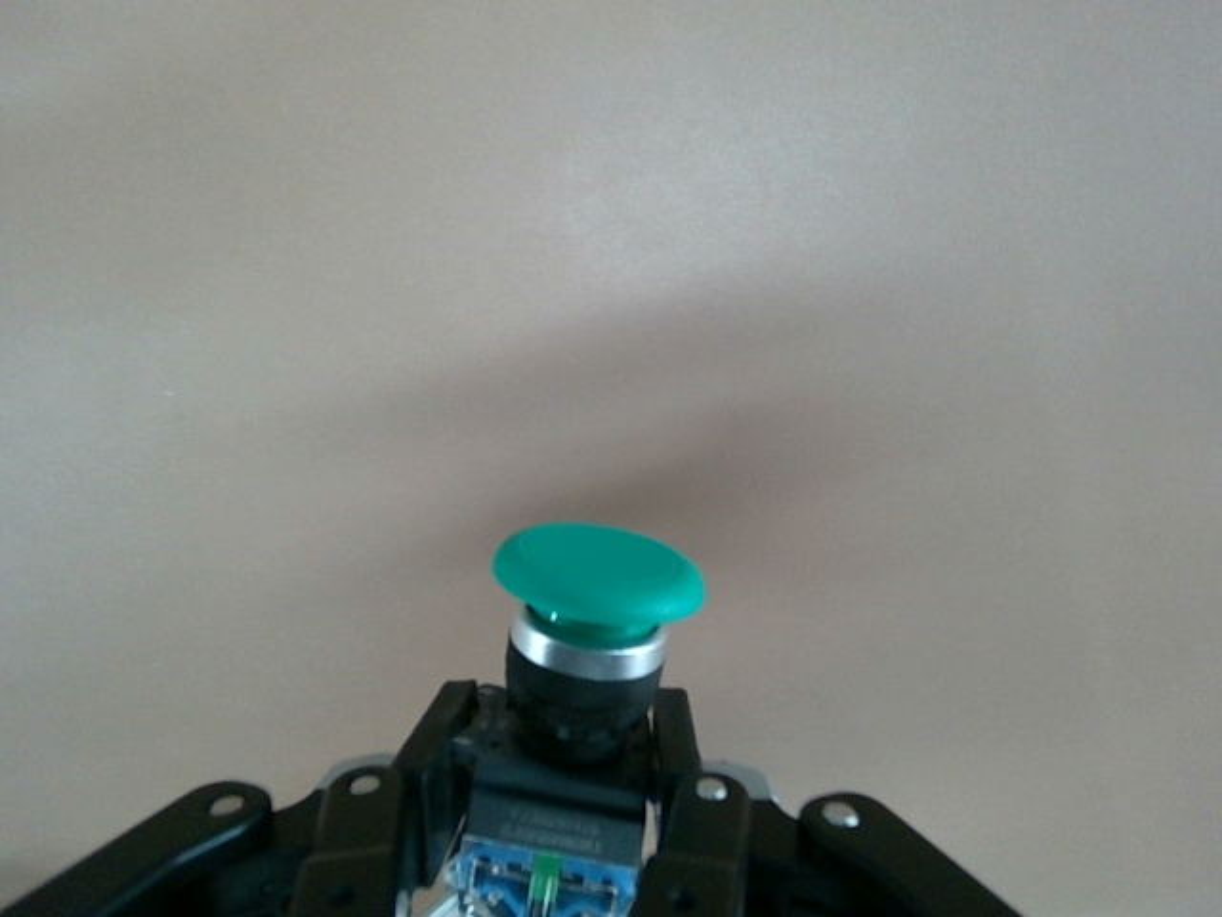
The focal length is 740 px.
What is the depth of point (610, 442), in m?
0.384
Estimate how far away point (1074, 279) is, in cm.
35.0
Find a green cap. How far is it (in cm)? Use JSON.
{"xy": [600, 583], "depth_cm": 13.2}
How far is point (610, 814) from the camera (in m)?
0.127
